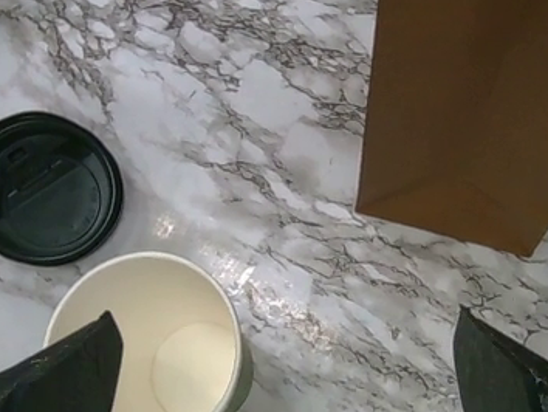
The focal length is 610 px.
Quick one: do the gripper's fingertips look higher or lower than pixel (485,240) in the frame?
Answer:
lower
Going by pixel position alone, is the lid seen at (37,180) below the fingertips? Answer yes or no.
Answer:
no
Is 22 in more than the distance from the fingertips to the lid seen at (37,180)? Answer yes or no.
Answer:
yes
